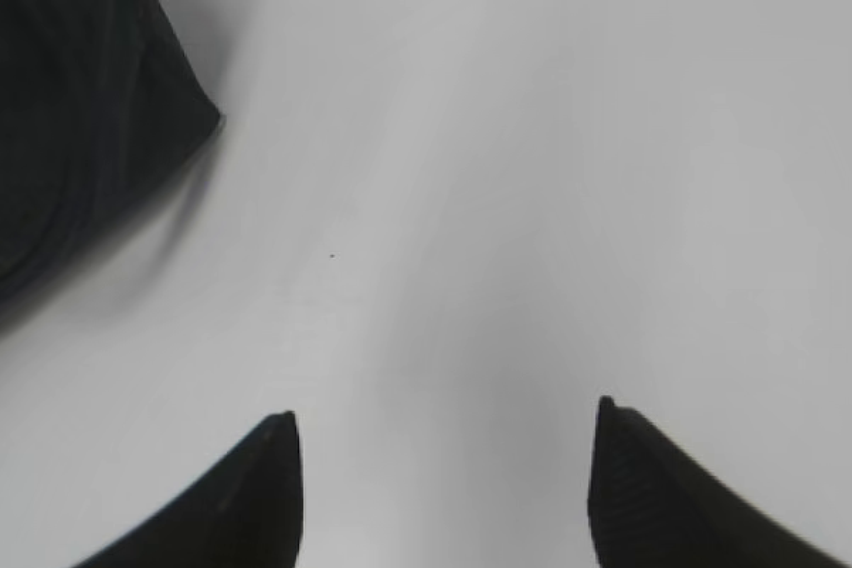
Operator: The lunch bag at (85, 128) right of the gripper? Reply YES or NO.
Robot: NO.
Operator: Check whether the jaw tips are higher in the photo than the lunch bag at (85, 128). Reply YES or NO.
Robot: NO.
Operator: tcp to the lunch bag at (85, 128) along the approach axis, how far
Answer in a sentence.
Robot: Only counting the approach direction, the lunch bag at (85, 128) is forward of the fingertip plane by 8.7 in.
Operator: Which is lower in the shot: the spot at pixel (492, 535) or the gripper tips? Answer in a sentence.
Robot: In the shot, the spot at pixel (492, 535) appears lower than the gripper tips.
